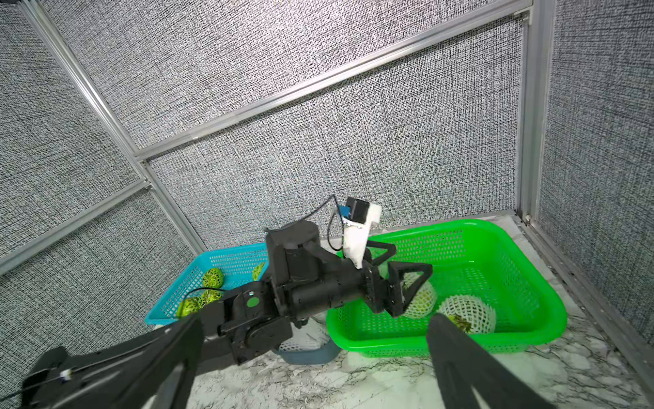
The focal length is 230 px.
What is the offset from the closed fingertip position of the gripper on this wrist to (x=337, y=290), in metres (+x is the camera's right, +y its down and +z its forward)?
(0.023, 0.058, 0.197)

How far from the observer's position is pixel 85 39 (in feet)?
2.291

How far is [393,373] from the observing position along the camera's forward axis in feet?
1.428

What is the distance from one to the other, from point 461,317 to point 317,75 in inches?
22.45

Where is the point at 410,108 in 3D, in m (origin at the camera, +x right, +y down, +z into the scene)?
(0.228, -0.207, 0.566)

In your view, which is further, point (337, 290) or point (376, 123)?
point (376, 123)

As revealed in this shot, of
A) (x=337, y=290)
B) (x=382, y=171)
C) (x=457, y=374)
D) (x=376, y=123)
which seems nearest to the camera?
(x=457, y=374)

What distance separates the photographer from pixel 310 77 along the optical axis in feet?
1.940

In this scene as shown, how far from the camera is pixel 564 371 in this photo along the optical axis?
356 mm

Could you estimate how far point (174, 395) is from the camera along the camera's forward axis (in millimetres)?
79

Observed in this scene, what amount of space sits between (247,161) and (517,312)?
77.0 cm

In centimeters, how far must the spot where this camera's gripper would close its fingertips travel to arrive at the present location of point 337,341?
36.8

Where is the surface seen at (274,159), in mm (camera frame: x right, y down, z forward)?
(-144, -118, 738)

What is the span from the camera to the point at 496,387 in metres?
0.061

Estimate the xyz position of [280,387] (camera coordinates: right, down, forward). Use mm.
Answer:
(-80, 373, 484)

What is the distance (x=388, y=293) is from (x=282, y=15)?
0.599 m

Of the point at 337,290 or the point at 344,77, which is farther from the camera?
the point at 344,77

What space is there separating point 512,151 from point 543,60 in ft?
0.585

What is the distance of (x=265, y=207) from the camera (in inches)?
33.15

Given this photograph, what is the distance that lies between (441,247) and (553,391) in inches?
10.49

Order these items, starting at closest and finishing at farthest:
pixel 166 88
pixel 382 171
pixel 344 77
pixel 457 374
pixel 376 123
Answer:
1. pixel 457 374
2. pixel 344 77
3. pixel 376 123
4. pixel 382 171
5. pixel 166 88

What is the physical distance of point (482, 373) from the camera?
0.215 ft

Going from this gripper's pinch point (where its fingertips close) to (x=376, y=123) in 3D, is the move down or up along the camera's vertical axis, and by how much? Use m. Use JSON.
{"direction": "up", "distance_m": 0.236}

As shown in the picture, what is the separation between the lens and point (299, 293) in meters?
0.278

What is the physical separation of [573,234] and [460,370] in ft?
2.189

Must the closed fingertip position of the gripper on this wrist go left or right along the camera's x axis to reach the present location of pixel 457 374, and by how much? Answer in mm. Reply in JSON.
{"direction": "right", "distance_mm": 49}

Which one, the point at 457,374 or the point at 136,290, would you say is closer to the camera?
the point at 457,374
